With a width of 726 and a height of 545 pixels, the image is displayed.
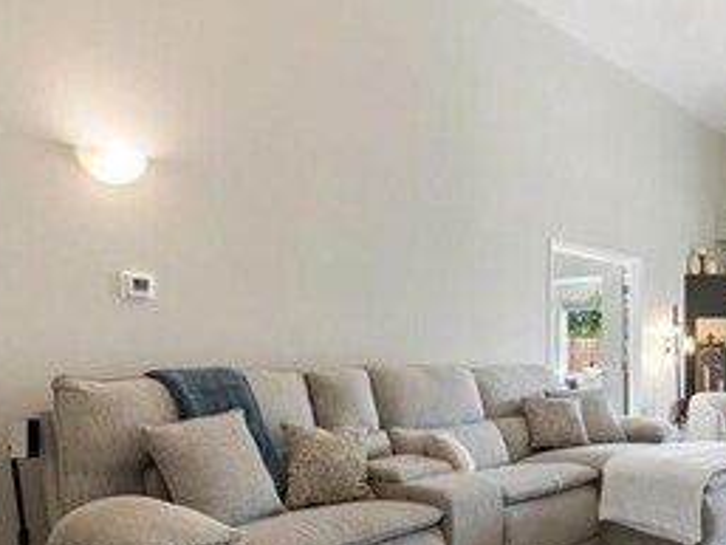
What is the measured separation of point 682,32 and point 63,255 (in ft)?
17.4

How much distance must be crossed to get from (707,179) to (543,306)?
364 centimetres

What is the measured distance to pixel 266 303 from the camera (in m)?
3.93

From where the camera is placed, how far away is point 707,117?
7.67 meters

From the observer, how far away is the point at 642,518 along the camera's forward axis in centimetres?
342

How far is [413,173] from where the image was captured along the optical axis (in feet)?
15.5

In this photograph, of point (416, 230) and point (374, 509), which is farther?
point (416, 230)

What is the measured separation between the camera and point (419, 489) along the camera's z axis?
299 centimetres

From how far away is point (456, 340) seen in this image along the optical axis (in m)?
4.91

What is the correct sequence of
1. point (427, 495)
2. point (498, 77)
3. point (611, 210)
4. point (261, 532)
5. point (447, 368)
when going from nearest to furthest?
point (261, 532), point (427, 495), point (447, 368), point (498, 77), point (611, 210)

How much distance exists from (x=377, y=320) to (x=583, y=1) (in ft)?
10.2

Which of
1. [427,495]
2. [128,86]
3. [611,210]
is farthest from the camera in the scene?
[611,210]

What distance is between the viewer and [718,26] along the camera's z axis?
6.02 meters

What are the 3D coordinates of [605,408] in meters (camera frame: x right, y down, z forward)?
(1.72, 0.95, 4.68)

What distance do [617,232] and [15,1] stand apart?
4927mm

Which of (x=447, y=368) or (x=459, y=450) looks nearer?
(x=459, y=450)

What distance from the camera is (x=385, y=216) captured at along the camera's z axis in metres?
4.53

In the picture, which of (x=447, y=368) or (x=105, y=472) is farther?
(x=447, y=368)

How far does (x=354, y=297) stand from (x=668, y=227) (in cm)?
435

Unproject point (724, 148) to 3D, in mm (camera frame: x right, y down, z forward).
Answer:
(4422, -1513, 8144)

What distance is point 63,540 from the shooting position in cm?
254

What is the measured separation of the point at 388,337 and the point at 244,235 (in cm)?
113

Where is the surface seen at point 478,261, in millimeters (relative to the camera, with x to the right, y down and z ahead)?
(879, -69, 5104)
